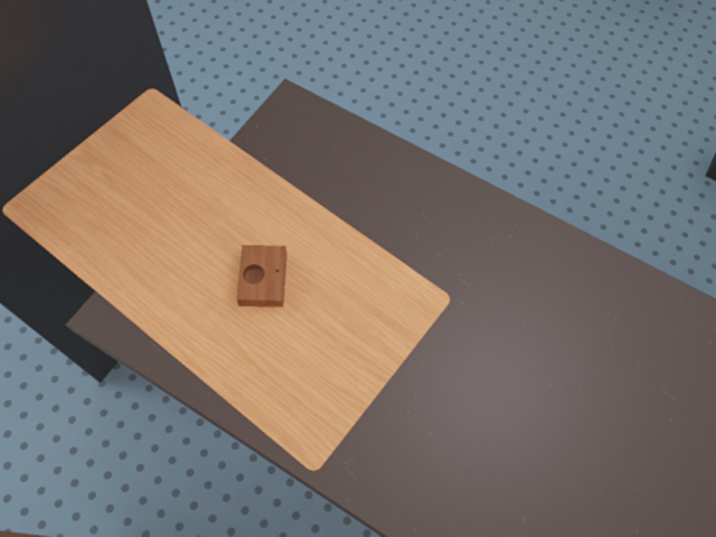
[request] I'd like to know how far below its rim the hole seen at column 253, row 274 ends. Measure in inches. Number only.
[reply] 0.6
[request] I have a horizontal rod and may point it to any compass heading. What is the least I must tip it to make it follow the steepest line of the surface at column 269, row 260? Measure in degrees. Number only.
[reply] 0
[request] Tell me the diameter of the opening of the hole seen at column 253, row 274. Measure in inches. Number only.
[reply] 1.2
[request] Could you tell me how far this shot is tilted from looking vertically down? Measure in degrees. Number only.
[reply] 26
